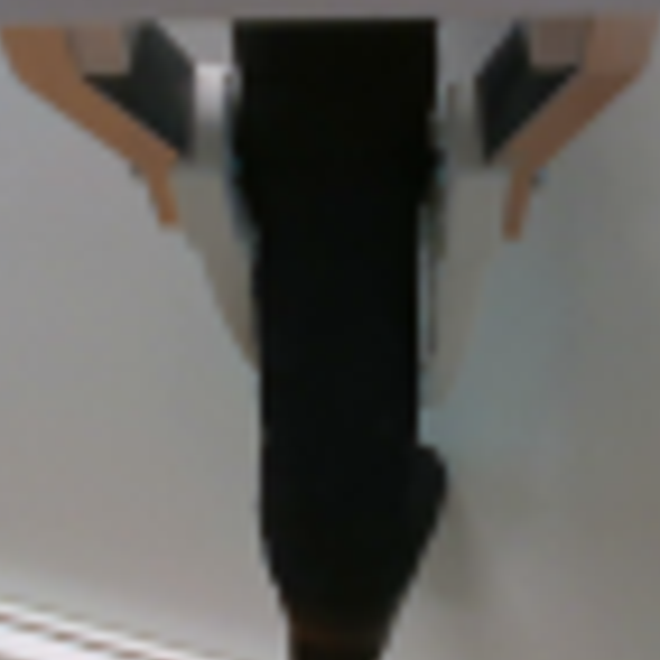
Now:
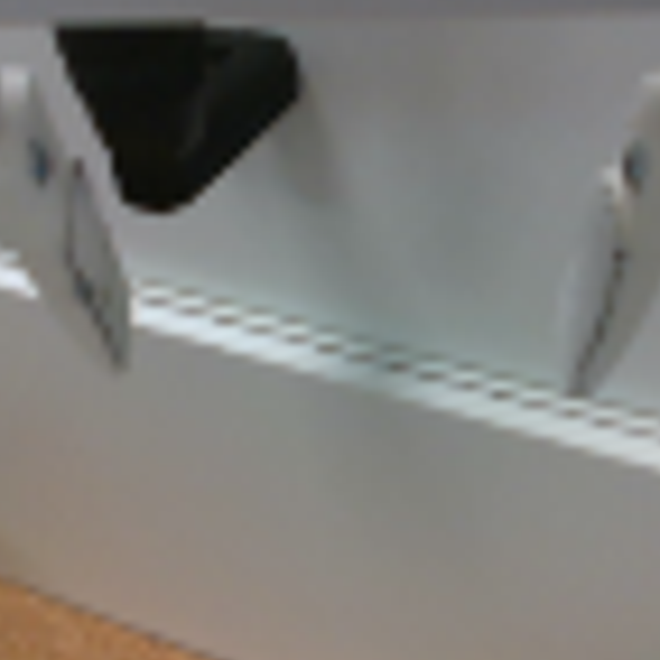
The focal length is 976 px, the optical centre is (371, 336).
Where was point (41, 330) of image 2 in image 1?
out of view
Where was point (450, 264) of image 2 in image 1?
[234, 575]
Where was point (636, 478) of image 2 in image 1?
out of view
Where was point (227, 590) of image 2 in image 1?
out of view
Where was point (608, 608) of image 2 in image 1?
out of view
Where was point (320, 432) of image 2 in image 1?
out of view
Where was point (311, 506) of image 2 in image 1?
out of view
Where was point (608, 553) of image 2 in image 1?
out of view
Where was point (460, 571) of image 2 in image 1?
out of view
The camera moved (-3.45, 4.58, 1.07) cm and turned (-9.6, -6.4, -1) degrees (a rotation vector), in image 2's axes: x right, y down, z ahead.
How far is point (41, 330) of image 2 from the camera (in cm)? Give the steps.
In image 1: out of view, so can't triangulate
Depth: about 39.3 cm
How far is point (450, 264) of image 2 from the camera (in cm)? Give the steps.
In image 1: (234, 575)
Lens distortion: small
With the camera's turn undone = (234, 575) rotated by (9.6, 6.4, 1) degrees = (344, 404)
Disparity in y = 404 - 264 = 140 px
Pixels from centre = 404 - 336 = 68 px
Depth = (focal length * move down - pixels from centre * move ahead) / disparity = (976 * 4.58 - 68 * 1.07) / 140 = (4470.08 - 72.76) / 140 = 4397.32 / 140 = 31.4 cm
